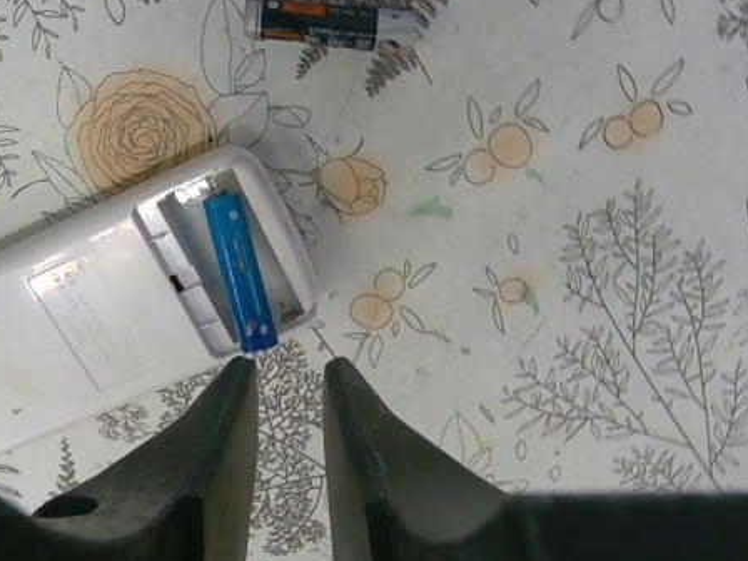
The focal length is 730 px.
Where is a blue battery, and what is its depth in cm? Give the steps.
Location: (229, 226)
Edges: (220, 194), (260, 349)
Span in the image = sqrt((260 - 220)^2 + (349 - 194)^2) = 160 px
True span: about 4.2 cm
Depth = focal length * true span / span in the image = 730 * 4.2 / 160 = 19.2 cm
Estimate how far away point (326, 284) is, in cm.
21.2
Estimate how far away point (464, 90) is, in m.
0.191
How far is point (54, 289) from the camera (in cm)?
19.3
